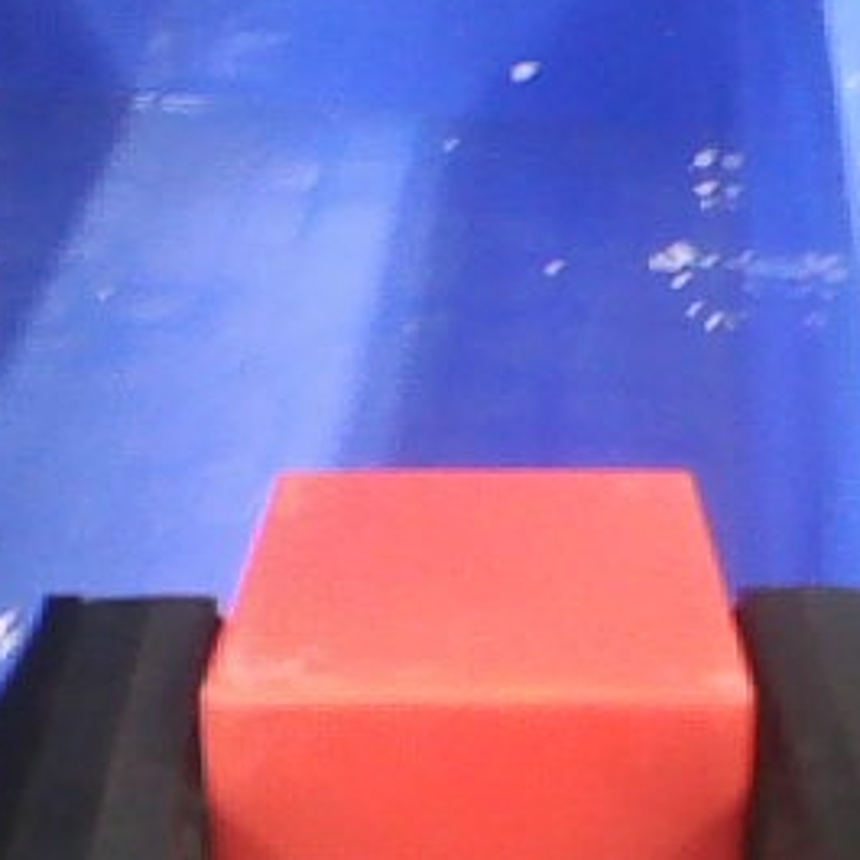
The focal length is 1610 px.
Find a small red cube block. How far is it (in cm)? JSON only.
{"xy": [481, 679], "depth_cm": 9.2}
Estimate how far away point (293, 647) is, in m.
0.095
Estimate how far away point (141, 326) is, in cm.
54.8
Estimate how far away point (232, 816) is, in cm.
9.1
